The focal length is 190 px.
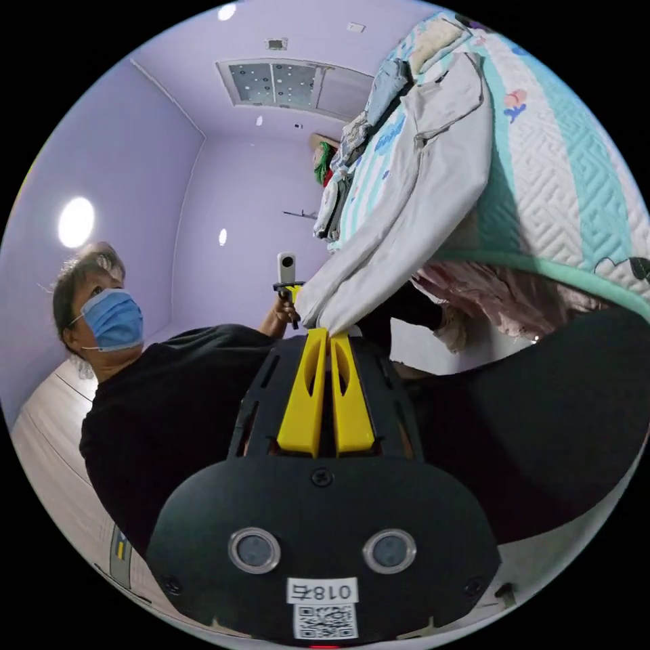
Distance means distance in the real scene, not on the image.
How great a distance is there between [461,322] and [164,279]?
366.7cm

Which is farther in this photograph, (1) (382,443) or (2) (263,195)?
(2) (263,195)

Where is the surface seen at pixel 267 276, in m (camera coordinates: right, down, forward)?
(-0.917, -0.860, 2.748)

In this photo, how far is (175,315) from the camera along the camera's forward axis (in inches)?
109.34

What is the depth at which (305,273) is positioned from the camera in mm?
2806

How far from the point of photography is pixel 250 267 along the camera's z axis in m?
2.667

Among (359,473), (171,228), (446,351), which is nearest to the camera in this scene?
(359,473)

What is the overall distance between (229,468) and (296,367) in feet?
0.172

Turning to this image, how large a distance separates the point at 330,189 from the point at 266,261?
212.0 cm

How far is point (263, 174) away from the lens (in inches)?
84.98

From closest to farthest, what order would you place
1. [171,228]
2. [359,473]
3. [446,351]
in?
[359,473] < [446,351] < [171,228]

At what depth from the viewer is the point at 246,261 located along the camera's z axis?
262.8 centimetres

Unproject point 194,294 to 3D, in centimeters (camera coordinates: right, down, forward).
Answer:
(-220.4, -63.9, 270.4)

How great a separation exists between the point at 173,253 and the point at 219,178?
1408 mm

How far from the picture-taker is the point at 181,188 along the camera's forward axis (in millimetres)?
1999

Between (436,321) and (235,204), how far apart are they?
3068 millimetres

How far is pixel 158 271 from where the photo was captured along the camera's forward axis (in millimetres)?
2183

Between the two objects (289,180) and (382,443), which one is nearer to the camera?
(382,443)

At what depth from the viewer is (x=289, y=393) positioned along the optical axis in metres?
0.076

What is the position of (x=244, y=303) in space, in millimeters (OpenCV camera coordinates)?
(-1313, -472, 2855)

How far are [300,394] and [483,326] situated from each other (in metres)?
0.852

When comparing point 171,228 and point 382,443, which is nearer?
point 382,443

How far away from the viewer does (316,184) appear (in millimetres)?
2292
